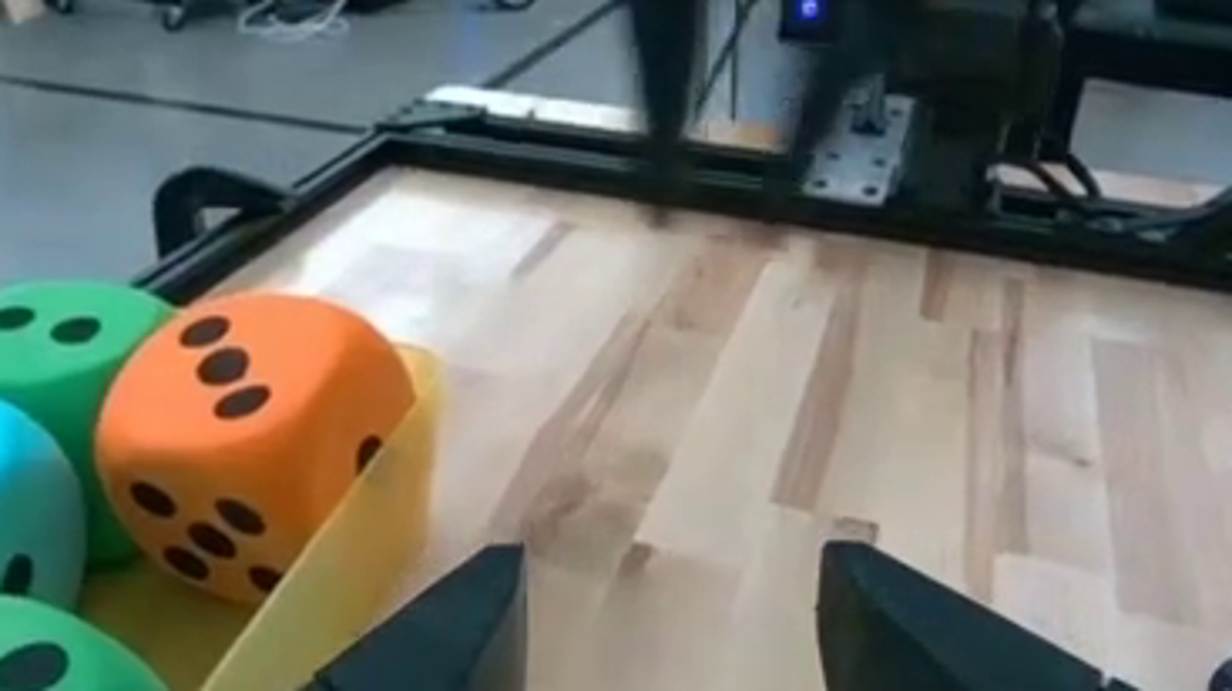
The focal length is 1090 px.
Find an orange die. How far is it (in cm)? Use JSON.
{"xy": [256, 404], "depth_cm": 33.3}
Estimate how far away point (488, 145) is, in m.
0.74
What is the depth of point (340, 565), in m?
0.34
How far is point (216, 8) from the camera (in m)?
4.70
